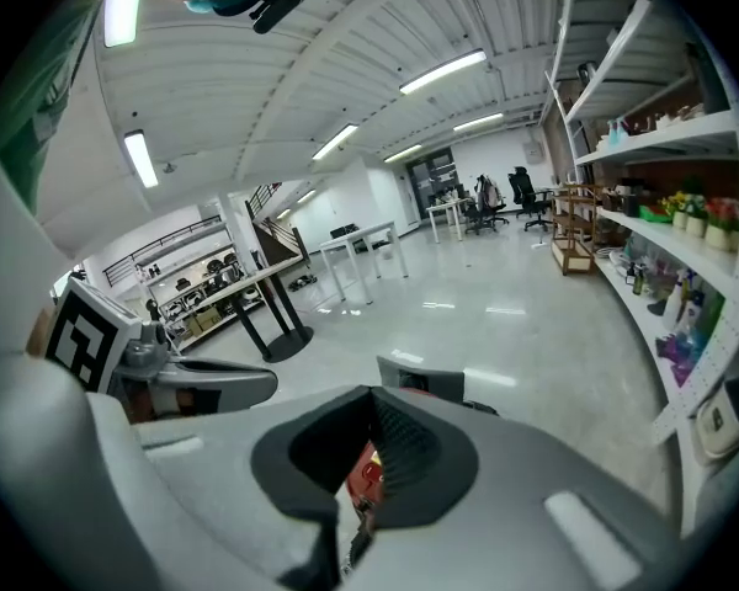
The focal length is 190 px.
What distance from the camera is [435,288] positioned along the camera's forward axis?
1.85 meters

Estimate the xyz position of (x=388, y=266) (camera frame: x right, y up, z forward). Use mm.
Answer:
(333, 507, 3205)

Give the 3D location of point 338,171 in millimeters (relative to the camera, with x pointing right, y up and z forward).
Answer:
(-953, 3713, 4928)

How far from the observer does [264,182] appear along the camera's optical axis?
3.59 m

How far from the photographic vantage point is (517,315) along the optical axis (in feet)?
3.51

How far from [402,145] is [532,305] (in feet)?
18.18

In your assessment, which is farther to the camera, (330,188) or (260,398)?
(330,188)

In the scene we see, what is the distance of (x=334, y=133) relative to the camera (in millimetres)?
3070

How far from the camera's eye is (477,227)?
11.935 ft

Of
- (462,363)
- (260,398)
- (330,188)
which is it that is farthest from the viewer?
(330,188)

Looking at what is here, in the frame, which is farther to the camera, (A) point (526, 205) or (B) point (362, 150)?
(B) point (362, 150)

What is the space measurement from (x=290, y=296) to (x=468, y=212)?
410.7 centimetres

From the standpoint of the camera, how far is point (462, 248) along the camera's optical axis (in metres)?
2.86

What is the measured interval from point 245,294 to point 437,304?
11.571 ft

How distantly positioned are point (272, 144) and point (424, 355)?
13.385ft

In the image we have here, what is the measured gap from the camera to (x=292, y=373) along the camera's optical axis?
1314 millimetres

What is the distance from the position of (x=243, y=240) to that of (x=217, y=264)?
83.9cm

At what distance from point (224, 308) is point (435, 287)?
363.8 cm

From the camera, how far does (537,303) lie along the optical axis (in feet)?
3.56

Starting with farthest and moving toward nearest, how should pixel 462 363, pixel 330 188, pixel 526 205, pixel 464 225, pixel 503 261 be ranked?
pixel 330 188 → pixel 464 225 → pixel 526 205 → pixel 503 261 → pixel 462 363

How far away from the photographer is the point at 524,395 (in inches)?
24.32

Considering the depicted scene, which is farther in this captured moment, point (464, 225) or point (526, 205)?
point (464, 225)

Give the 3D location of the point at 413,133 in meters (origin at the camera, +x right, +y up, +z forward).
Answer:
(1.153, 4.338, 3.954)
